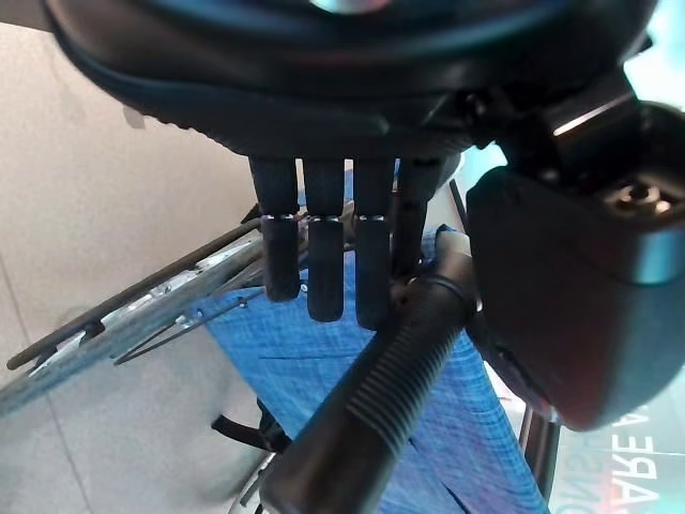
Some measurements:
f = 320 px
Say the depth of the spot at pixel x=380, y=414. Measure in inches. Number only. 3.5
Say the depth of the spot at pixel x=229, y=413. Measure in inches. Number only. 34.7
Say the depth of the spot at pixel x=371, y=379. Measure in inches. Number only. 3.7
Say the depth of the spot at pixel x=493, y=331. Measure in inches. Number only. 3.0
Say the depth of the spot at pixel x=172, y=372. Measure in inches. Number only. 31.3
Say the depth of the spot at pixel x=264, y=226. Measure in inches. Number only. 4.6
